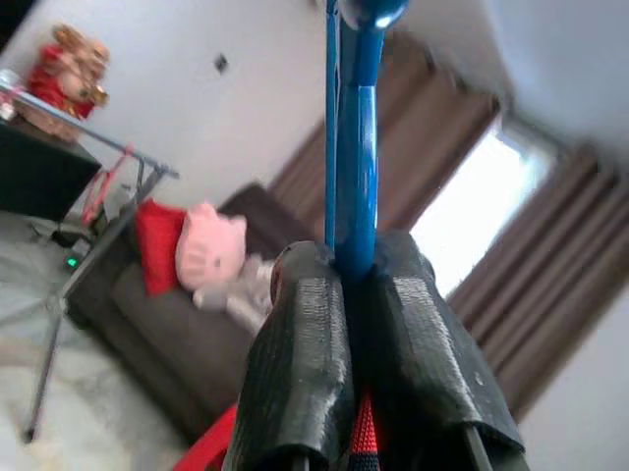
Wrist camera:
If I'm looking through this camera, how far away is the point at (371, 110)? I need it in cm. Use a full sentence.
The distance between the lens and the point at (371, 110) is 7.3 centimeters.
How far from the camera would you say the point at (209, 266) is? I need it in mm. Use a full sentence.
The distance from the camera to the point at (209, 266) is 1279 millimeters.
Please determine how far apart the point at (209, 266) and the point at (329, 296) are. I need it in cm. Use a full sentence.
The actual distance between the point at (209, 266) and the point at (329, 296) is close to 126.3 centimeters.
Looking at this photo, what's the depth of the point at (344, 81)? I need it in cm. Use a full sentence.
From the lens, the point at (344, 81) is about 7.2 centimeters away.
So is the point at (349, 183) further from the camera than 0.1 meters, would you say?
no
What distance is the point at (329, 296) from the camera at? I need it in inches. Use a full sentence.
The depth of the point at (329, 296) is 2.7 inches.
